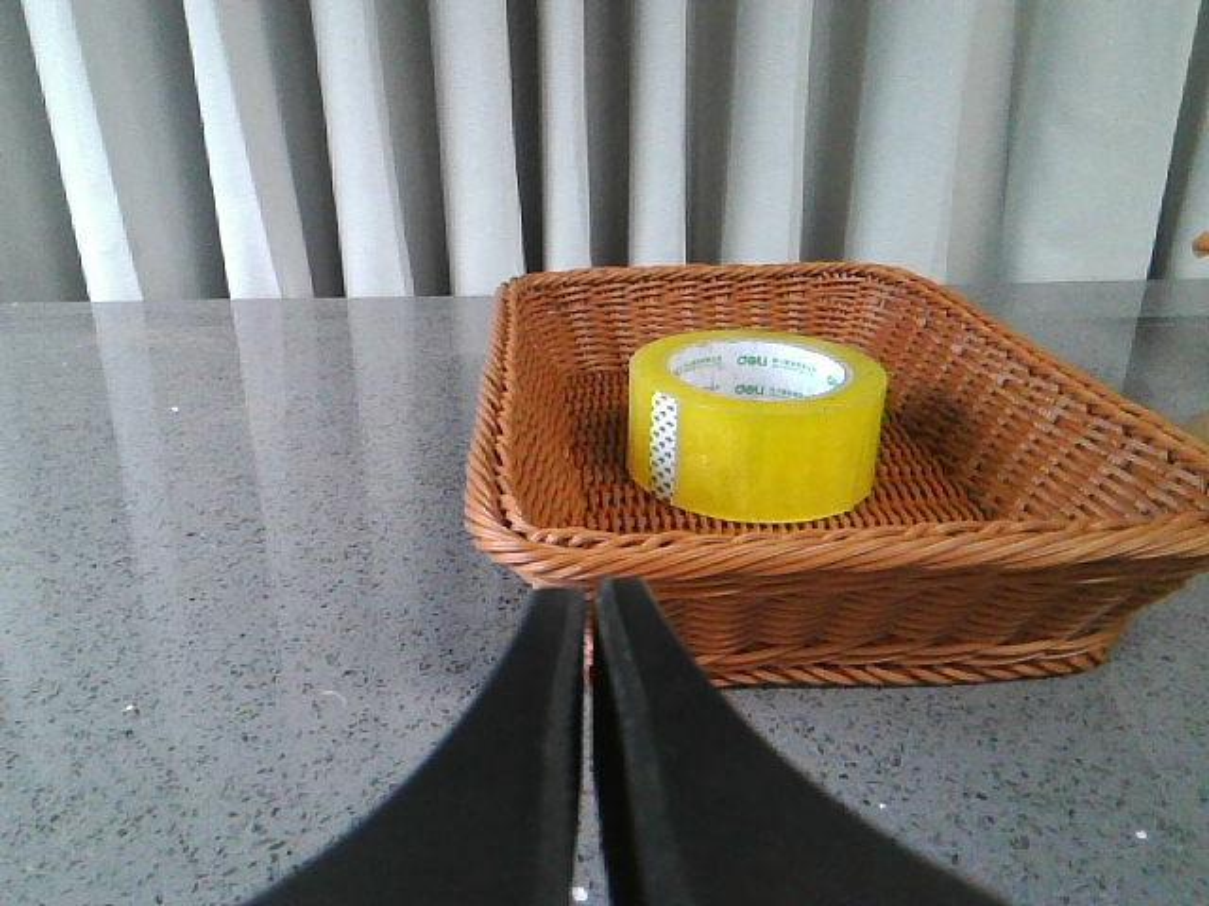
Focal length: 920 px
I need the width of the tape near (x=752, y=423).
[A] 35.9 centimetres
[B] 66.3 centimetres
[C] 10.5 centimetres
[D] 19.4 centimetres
C
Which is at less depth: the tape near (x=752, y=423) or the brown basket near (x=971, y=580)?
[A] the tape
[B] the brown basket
B
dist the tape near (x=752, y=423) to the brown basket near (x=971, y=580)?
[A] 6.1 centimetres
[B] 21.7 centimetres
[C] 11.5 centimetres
C
